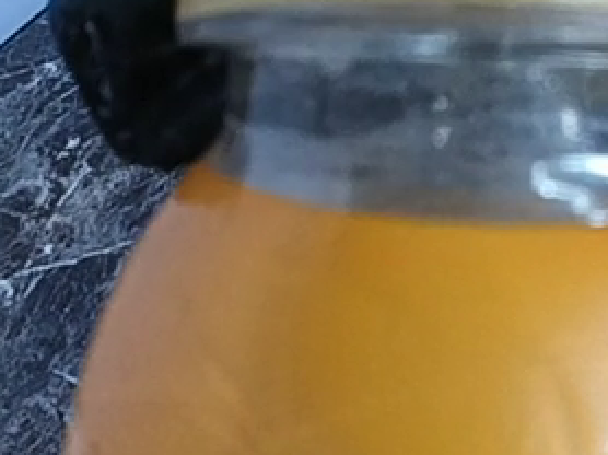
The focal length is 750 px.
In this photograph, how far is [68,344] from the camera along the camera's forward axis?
1.475 feet

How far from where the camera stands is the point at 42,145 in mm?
578

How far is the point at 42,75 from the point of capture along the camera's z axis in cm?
64.3

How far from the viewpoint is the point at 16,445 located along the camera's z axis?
40.5 centimetres

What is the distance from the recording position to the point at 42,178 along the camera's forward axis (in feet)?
1.813
